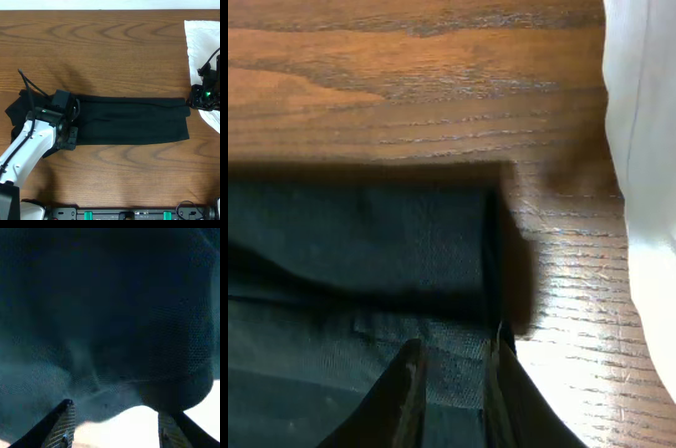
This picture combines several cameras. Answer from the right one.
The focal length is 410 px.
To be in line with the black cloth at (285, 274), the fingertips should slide 7.2 cm to the left.
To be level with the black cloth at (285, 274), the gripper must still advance 7.2 cm.
